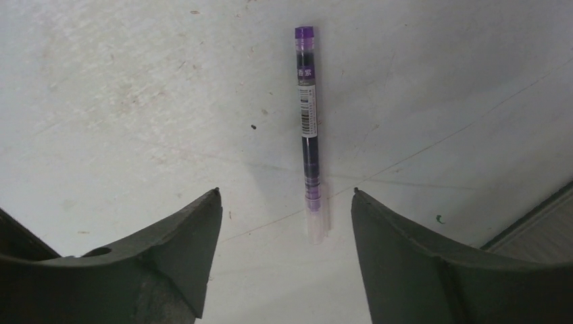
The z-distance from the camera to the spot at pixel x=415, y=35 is 15.8cm.
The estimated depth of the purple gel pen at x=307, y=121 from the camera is 16.5cm.
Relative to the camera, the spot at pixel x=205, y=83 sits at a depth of 15.5cm.
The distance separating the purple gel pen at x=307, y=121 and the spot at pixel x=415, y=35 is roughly 7.5cm.
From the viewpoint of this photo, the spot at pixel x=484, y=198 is 22.3cm away.
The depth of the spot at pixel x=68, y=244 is 19.2cm.
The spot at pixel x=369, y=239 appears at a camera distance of 11.4cm.
